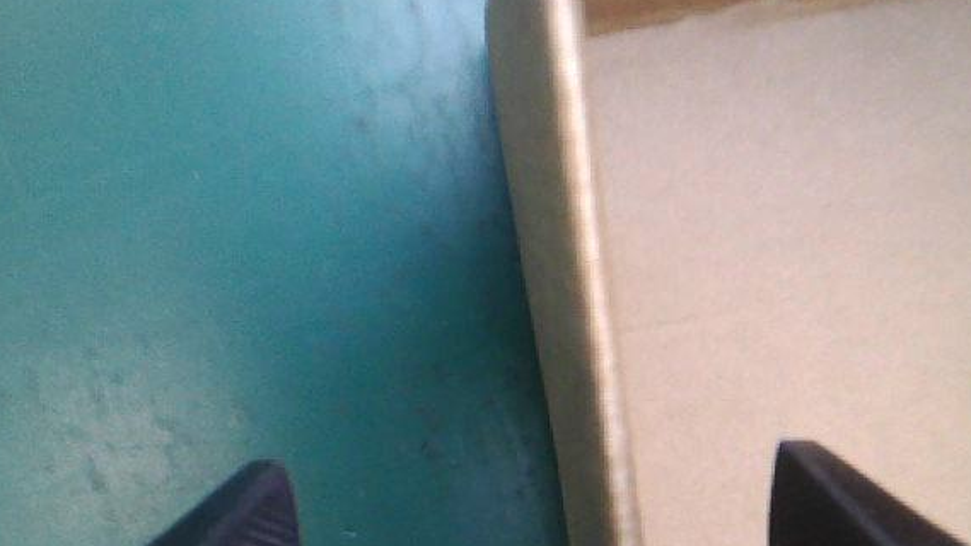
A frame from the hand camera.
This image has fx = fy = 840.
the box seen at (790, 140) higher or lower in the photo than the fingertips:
higher
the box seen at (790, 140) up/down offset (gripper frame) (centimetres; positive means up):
3.5
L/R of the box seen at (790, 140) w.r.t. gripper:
right
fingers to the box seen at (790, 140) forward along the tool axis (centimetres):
9.6
